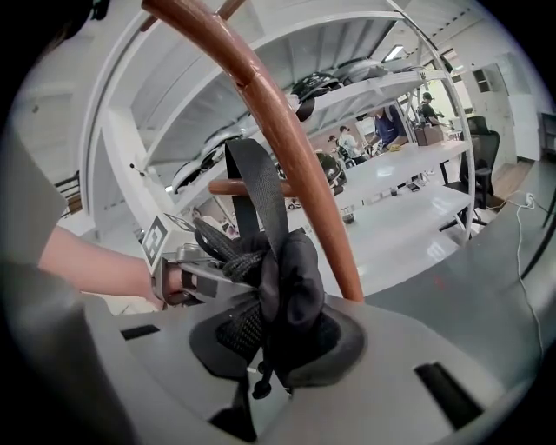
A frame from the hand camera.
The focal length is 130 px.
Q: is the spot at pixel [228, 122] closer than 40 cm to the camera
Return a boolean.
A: false
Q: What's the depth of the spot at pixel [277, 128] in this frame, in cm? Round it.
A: 9 cm
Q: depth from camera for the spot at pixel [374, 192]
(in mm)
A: 535 mm
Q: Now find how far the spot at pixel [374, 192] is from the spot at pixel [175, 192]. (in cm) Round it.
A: 126 cm
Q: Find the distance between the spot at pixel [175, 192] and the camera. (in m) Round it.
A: 0.82 m
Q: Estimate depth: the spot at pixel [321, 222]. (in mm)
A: 123 mm
